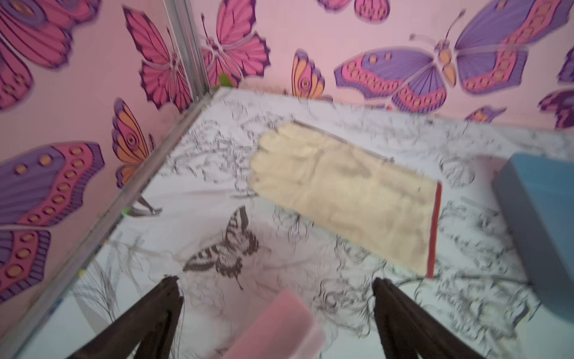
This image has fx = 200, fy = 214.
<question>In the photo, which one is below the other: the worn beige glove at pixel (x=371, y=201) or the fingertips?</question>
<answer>The fingertips</answer>
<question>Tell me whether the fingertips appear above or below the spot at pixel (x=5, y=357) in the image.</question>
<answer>Above</answer>
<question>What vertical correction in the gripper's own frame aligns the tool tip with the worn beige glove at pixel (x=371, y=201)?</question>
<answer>4.8 centimetres down</answer>
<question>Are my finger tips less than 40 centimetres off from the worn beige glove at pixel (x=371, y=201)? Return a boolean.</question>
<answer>True</answer>
